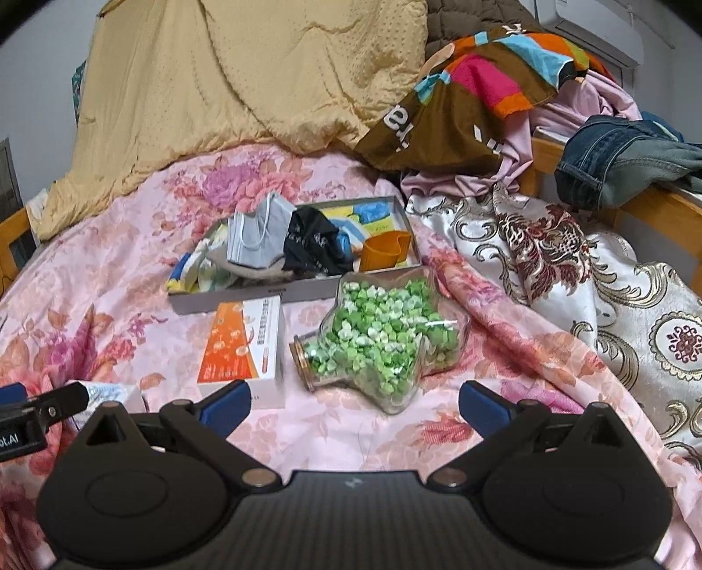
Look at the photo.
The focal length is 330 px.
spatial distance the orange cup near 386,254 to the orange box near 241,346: 20cm
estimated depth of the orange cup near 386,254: 39cm
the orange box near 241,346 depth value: 31cm
